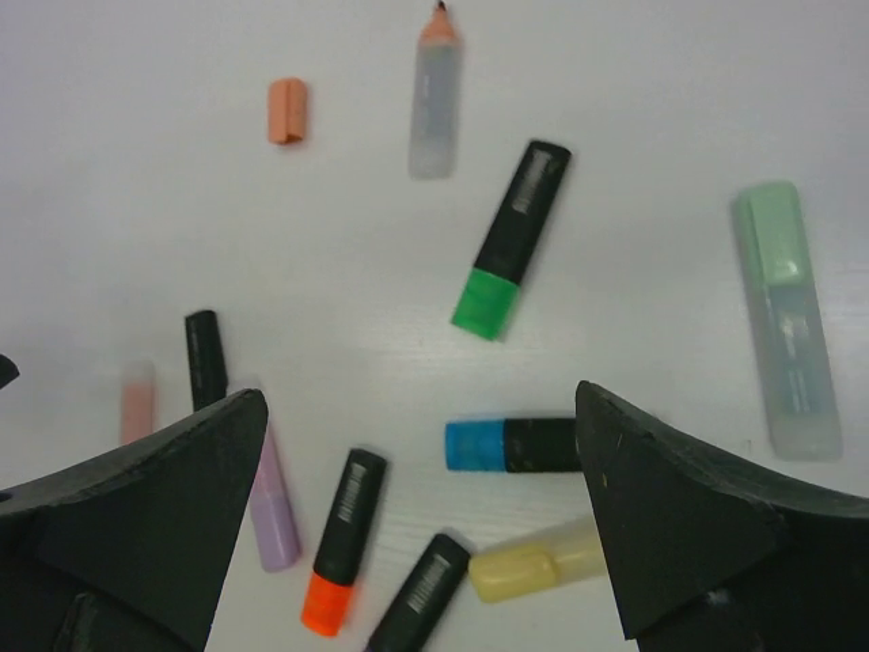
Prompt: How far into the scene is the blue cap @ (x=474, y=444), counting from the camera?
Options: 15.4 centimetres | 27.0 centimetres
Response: 27.0 centimetres

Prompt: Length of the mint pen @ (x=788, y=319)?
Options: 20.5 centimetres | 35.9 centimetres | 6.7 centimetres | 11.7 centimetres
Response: 11.7 centimetres

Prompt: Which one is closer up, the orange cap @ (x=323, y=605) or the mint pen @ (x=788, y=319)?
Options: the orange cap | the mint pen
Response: the mint pen

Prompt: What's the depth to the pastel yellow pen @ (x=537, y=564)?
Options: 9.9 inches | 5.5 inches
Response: 9.9 inches

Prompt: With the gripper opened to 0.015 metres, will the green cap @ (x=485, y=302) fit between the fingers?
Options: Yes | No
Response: No

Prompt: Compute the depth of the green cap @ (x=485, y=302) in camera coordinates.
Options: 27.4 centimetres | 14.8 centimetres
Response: 27.4 centimetres

